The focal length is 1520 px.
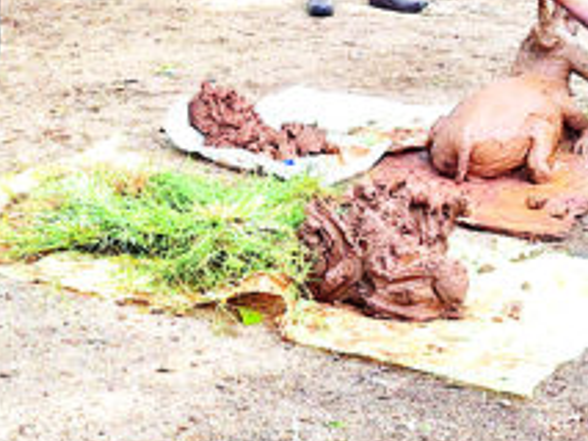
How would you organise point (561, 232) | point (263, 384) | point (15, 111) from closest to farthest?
point (263, 384) < point (561, 232) < point (15, 111)

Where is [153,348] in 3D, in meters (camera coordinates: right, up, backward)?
(-0.31, -0.28, -3.31)

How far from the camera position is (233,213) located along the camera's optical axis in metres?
3.81

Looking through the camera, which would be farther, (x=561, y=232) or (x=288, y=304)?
(x=561, y=232)

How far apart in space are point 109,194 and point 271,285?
2.24 ft

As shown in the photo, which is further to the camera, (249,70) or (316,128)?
(249,70)

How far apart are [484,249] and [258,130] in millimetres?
874

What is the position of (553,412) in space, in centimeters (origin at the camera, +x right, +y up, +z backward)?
(50, -38, -316)

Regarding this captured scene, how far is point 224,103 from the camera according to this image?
4646mm

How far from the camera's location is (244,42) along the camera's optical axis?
6293mm

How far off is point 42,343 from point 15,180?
3.51 feet

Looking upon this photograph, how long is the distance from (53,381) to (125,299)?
1.50 ft

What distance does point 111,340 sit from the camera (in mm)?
3345

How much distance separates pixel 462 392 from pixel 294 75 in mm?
2708

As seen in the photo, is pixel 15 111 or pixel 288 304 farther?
pixel 15 111

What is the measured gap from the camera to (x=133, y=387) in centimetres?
313

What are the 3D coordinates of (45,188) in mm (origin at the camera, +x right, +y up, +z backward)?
(-682, 87, -4139)

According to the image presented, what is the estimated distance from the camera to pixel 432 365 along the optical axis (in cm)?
329

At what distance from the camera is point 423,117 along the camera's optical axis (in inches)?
200

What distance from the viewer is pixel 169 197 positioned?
3.99 meters

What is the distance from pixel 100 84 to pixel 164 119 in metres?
0.62

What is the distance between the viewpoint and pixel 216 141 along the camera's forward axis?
461 cm

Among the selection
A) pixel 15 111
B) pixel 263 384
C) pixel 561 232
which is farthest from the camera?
pixel 15 111
